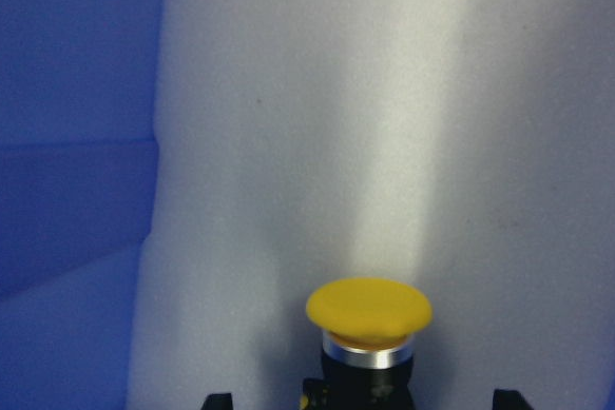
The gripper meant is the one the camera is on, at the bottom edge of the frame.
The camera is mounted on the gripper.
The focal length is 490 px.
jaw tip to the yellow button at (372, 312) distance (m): 0.036
